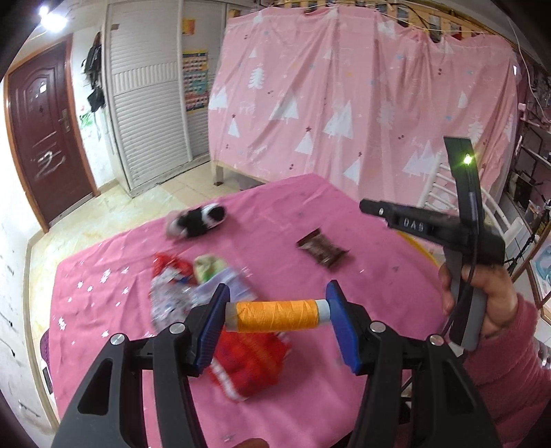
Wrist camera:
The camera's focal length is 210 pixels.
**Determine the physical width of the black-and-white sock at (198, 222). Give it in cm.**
4.1 cm.

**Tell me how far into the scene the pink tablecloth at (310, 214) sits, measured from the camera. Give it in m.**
0.355 m.

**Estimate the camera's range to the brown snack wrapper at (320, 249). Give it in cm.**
29.2 cm.

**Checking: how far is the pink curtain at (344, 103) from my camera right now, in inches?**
37.9 in.

